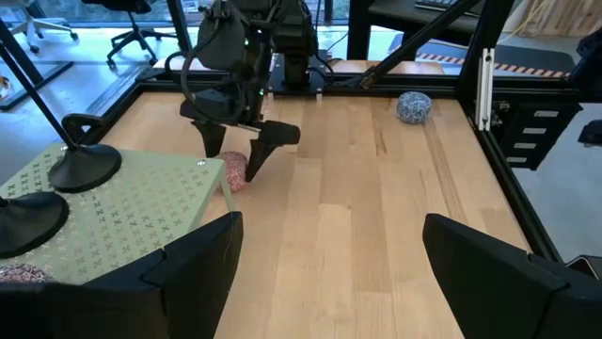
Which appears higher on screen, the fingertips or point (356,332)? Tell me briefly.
In the frame, the fingertips appear higher than point (356,332).
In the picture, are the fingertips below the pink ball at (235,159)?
Yes.
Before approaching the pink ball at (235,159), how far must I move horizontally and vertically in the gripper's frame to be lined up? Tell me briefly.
Move 4.7 inches to the left and 3.5 inches down.
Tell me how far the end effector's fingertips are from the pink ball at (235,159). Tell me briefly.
That's about 15.4 inches.
